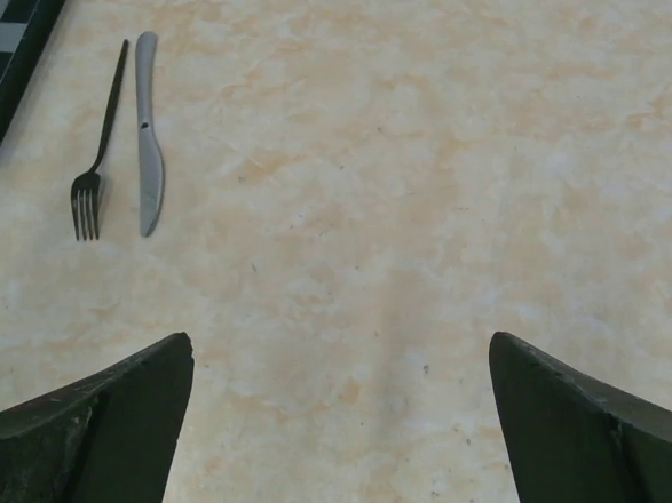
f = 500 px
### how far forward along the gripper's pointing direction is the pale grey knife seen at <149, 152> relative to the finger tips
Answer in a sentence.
Looking down the gripper's axis, the fingertips are behind the pale grey knife seen at <149, 152> by 295 millimeters.

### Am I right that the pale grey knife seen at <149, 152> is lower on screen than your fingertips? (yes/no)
No.

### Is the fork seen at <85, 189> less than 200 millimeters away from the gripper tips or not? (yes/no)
no

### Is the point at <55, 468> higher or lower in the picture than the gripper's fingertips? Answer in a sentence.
The point at <55, 468> is lower in the picture.

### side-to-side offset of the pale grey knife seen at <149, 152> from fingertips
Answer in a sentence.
The left-right offset of the pale grey knife seen at <149, 152> with respect to the end effector is 181 millimeters to the left.

